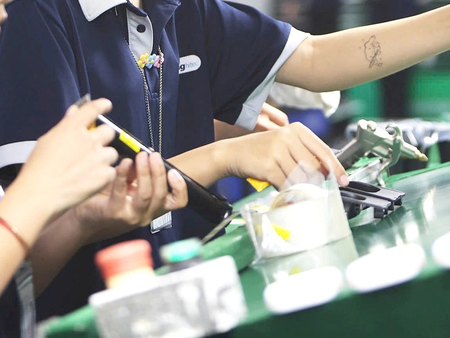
As for the woman wearing white face mask at x=156, y=8 and the black handheld tool, the farther away is the woman wearing white face mask.
In this photo, of the point at x=217, y=83 and the point at x=48, y=101, the more distant one is the point at x=217, y=83.
distance from the point at x=48, y=101 to the black handheld tool at x=196, y=190 is roughly 0.28 m
The range from the camera to the point at x=129, y=85 is 2.38 m.
distance from the point at x=129, y=85 to the woman wearing white face mask at x=156, y=8 is roughly 0.17 m
